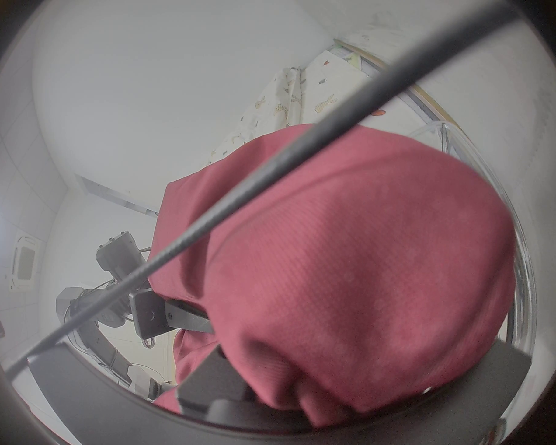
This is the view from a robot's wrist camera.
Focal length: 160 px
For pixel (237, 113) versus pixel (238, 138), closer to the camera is pixel (238, 138).
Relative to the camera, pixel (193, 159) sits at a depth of 50 in.
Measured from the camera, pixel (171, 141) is 42 in away.
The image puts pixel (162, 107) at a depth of 31 in.
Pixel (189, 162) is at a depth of 51 in.
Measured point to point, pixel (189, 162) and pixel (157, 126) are 17 in apart.
